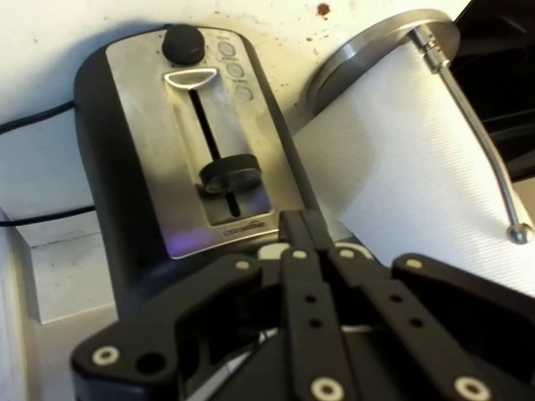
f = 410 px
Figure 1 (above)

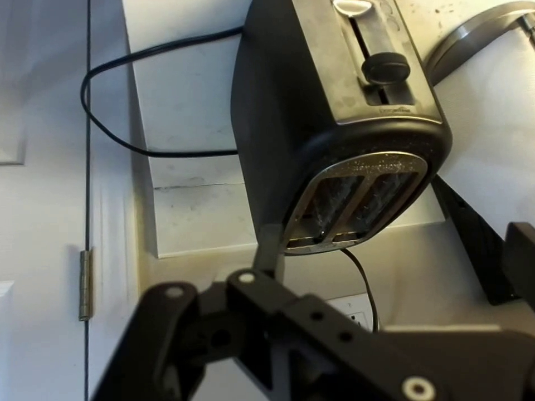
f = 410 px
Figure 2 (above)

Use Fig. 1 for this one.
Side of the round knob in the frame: left.
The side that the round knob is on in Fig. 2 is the right.
